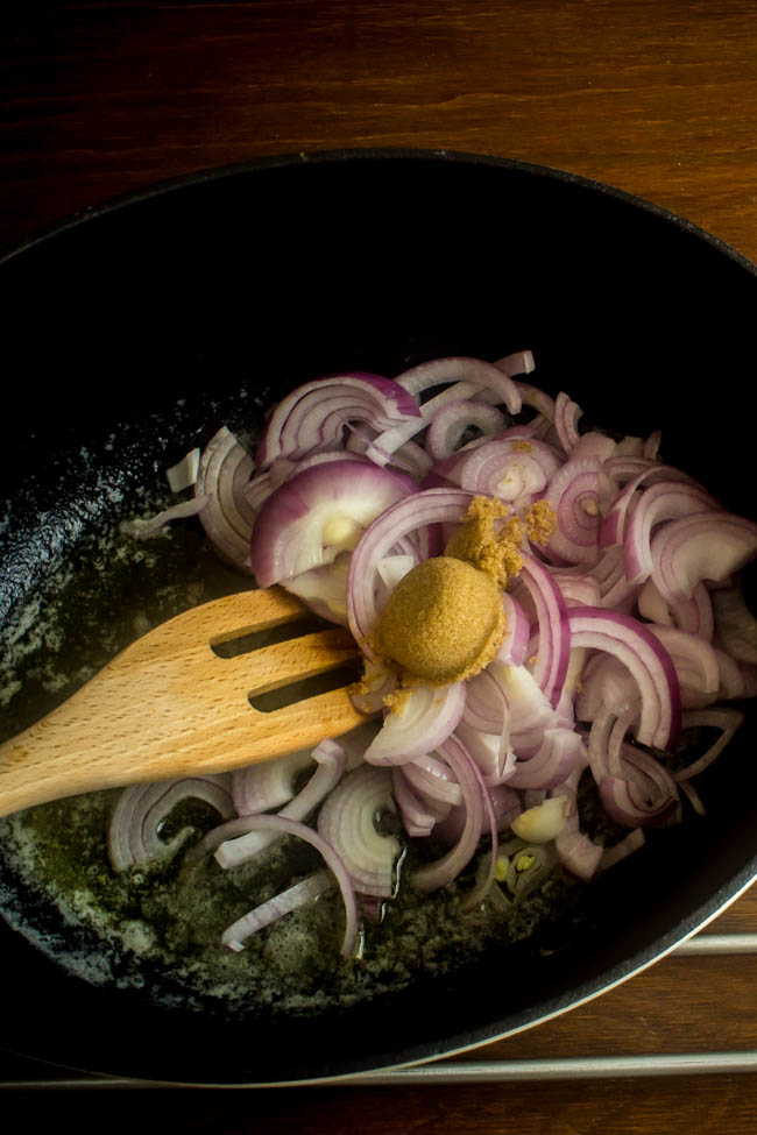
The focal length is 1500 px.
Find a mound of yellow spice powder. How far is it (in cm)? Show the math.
Location: (459, 597)
Opposite edges: (403, 679), (540, 502)
Size in pixels = √((540 - 403)² + (679 - 502)²) = 224 px
Physical size ≈ 6.8 cm
Depth = focal length × physical size / size in pixels = 1500 × 6.8 / 224 = 45.5 cm
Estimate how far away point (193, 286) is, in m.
0.51
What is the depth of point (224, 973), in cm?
46.9
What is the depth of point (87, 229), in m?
0.48
